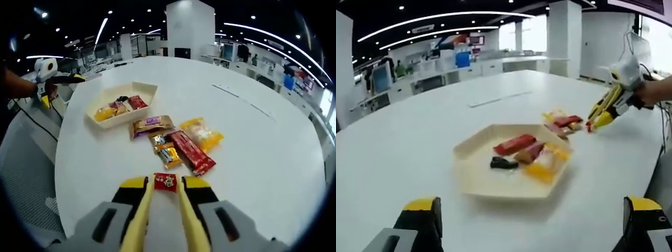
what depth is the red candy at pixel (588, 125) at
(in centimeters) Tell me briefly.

36.4 centimetres from the camera.

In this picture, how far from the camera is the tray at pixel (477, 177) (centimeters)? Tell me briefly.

Roughly 25.3 centimetres.

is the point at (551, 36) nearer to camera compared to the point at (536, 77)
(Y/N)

N

